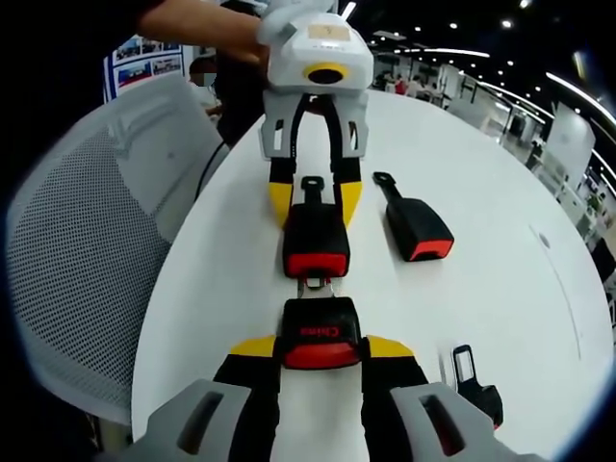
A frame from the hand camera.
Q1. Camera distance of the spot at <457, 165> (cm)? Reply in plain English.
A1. I'd estimate 35.5 cm.

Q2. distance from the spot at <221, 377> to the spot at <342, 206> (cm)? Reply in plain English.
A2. It's about 16.9 cm.

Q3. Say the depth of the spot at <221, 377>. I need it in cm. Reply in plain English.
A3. That's 6.2 cm.

